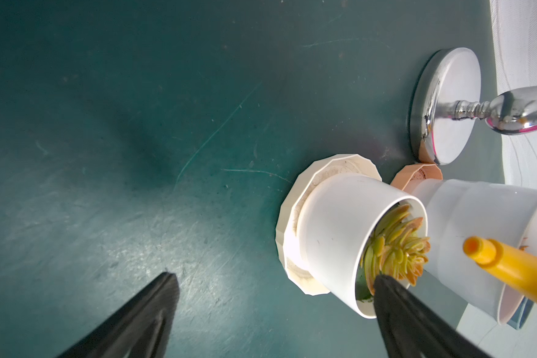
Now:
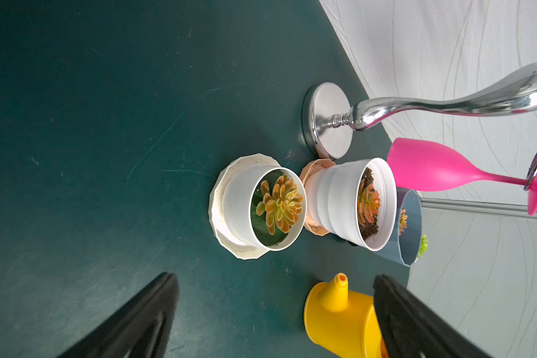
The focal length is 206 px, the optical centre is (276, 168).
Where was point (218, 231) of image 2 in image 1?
[288, 260]
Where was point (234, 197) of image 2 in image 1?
[326, 230]
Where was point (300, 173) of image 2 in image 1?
[394, 183]
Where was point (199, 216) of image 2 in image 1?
[264, 234]
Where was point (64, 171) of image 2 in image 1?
[87, 166]
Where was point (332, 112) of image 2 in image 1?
[459, 96]
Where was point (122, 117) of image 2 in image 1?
[173, 83]
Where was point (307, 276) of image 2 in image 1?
hidden
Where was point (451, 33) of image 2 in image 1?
out of view
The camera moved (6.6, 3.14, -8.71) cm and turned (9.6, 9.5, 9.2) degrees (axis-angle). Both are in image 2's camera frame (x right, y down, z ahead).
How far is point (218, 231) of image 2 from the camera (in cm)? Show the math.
Match in image 1: (288, 260)
Lens distortion: small, but non-square pixels can throw off triangulation
Depth by eye ~ 25.3 cm
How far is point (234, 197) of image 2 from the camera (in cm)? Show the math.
Match in image 1: (326, 230)
Lens distortion: small
Without the rotation = (326, 230) rotated by (-9.6, -9.5, -9.2) degrees = (305, 261)
Disparity in x = 305 - 234 = 71 px
Pixels from centre = 305 - 276 = 29 px
Depth = (focal length * move right - pixels from centre * move ahead) / disparity = (206 * 6.6 - 29 * (-8.71)) / 71 = (1359.6 - (-252.59)) / 71 = 1612.19 / 71 = 22.7 cm
